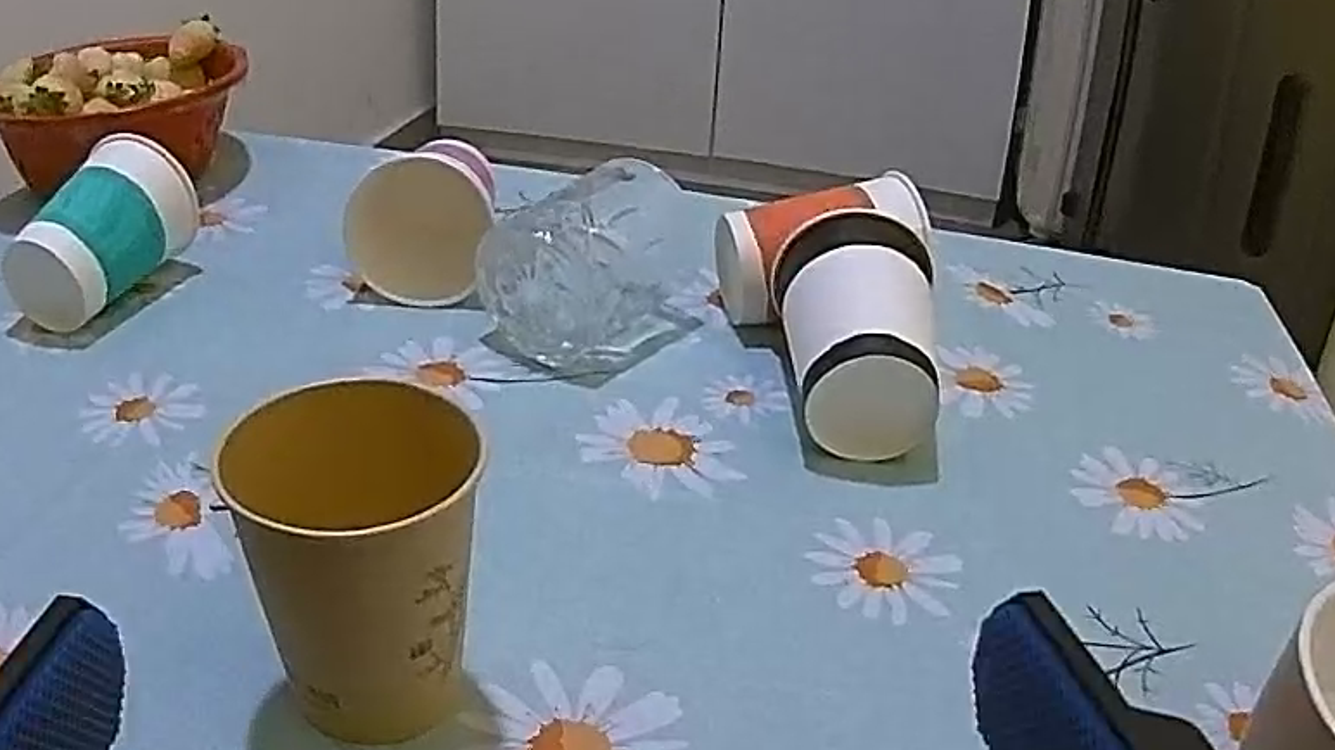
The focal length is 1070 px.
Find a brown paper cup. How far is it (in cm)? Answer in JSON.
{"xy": [360, 562], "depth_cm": 24.2}
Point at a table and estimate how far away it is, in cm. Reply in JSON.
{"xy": [1161, 381], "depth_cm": 46.5}
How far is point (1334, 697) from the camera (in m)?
0.244
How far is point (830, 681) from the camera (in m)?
0.308
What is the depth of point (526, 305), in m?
0.475
